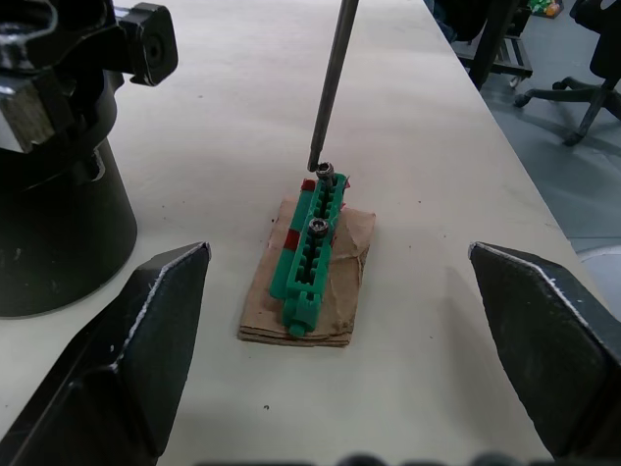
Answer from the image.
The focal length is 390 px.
Query: What's the camera depth reading for the spot at pixel x=255, y=399? Report lengths in inches.
Result: 3.3
Query: Which is further off, the small green block at pixel x=311, y=243 or the spot at pixel x=541, y=334?
Result: small green block at pixel x=311, y=243
Query: Who's closer to the camera, the spot at pixel x=450, y=292 or the spot at pixel x=490, y=190?
Result: spot at pixel x=450, y=292
Query: Verify: the spot at pixel x=227, y=394 has smaller depth from the camera than the spot at pixel x=155, y=175.
Result: yes
Query: Any idea how far the spot at pixel x=227, y=394 is from the small green block at pixel x=311, y=243? Report lengths in inches.
Result: 1.6
Query: What's the z-distance of the spot at pixel x=451, y=246 from the camera? Report lengths in inches.
Result: 4.7
Query: Say how far the spot at pixel x=541, y=334 is from the spot at pixel x=450, y=292. Report lengths in inches.
Result: 1.5
